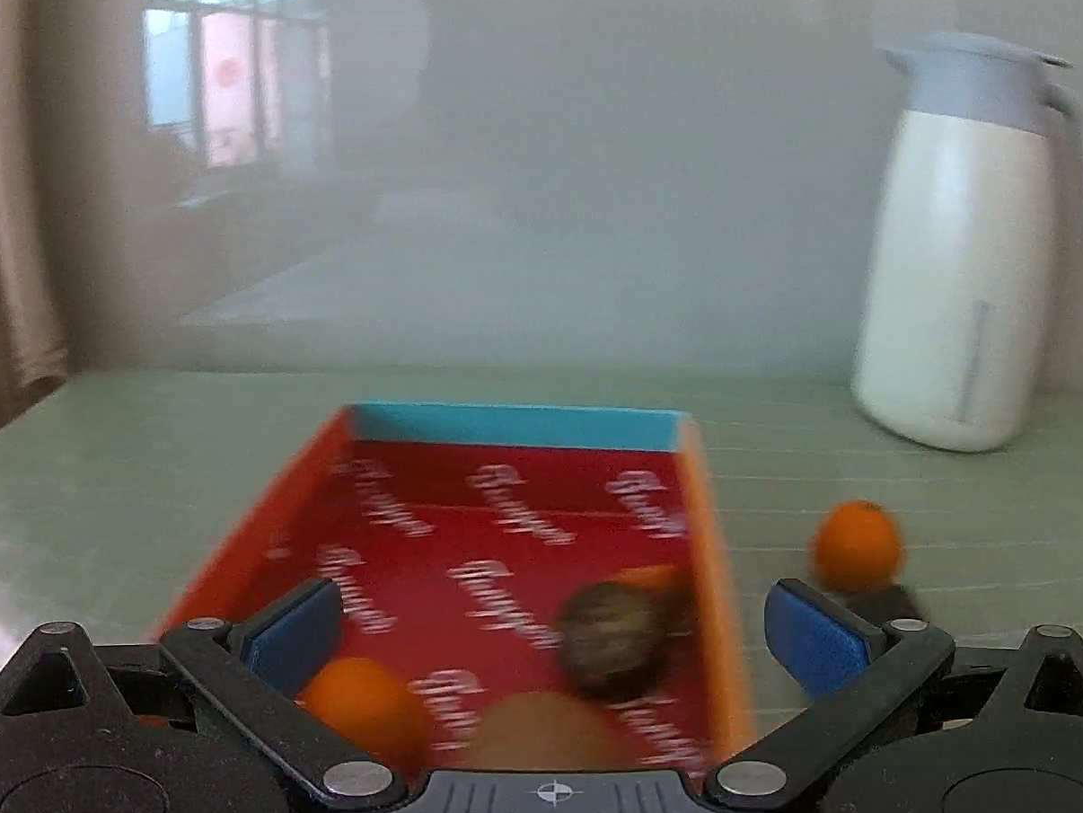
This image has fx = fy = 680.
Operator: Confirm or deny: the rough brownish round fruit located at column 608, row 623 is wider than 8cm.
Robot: no
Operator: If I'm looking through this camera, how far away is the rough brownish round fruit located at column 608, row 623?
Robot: 22cm
